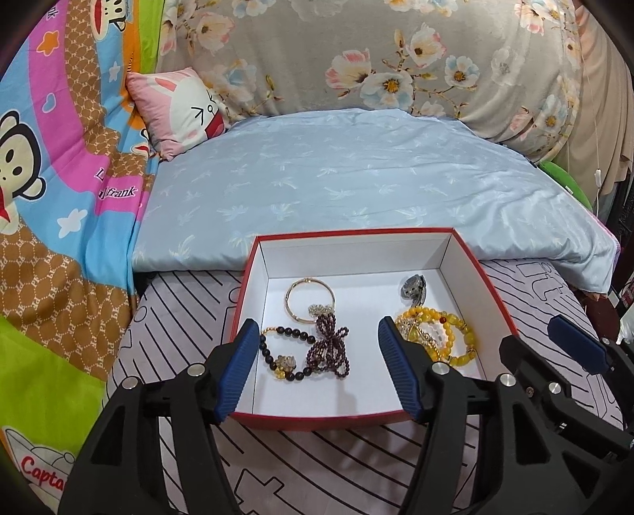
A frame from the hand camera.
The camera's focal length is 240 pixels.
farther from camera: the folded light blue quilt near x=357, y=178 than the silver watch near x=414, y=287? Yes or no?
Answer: Yes
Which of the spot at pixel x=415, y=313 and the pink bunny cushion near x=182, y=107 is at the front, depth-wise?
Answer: The spot at pixel x=415, y=313
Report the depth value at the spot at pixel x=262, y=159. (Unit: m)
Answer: About 0.514 m
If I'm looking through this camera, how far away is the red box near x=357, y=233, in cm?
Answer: About 25.9 cm
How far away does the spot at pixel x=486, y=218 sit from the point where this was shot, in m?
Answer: About 0.326 m
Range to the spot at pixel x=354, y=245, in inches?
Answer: About 10.5 in
